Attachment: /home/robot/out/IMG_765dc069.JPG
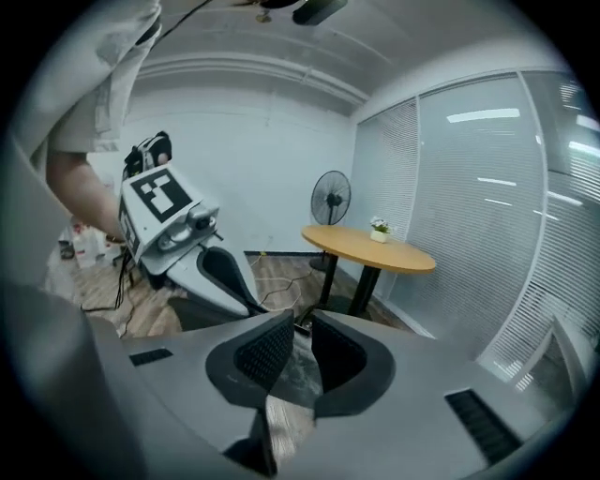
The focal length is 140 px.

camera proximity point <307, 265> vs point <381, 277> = Point <381, 277>.
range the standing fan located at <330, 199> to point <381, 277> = 1.18 m.
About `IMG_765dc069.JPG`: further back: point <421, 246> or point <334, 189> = Point <334, 189>.
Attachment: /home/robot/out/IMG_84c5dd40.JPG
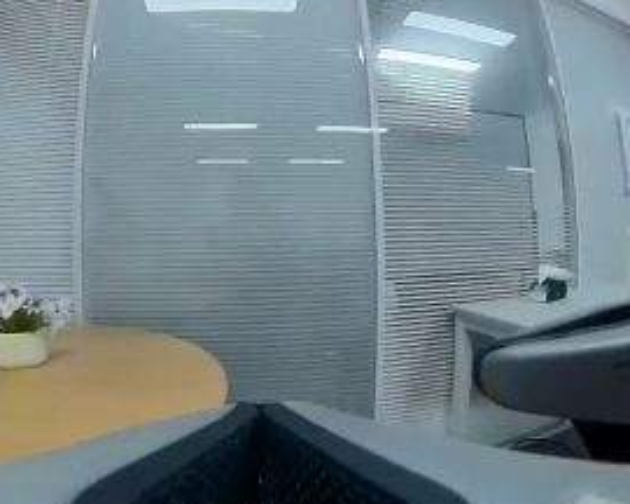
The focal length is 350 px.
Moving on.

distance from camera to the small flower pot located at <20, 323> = 0.58 m.
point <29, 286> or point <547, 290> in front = Point <29, 286>.
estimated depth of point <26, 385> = 0.50 m.
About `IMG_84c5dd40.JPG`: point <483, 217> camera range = 1.44 m.
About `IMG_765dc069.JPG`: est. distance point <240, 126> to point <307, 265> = 2.17 m.
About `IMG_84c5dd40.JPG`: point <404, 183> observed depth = 1.33 m.
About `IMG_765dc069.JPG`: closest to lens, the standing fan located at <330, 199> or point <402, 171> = Point <402, 171>.
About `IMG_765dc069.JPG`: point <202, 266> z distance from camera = 0.13 m.
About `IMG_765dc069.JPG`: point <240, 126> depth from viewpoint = 1.47 m.
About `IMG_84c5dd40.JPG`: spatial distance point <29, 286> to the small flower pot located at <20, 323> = 0.56 m.
